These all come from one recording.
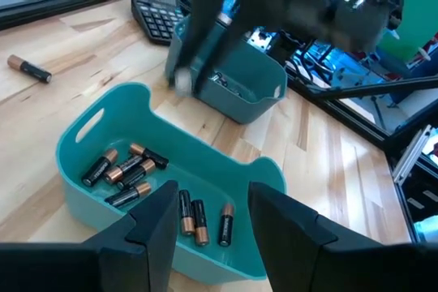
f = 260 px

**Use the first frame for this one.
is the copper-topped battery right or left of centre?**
left

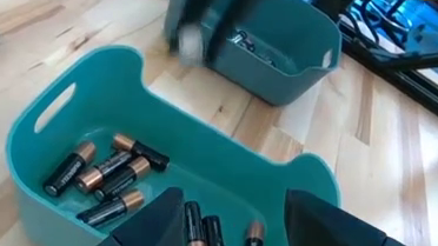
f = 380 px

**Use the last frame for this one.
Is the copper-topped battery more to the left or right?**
left

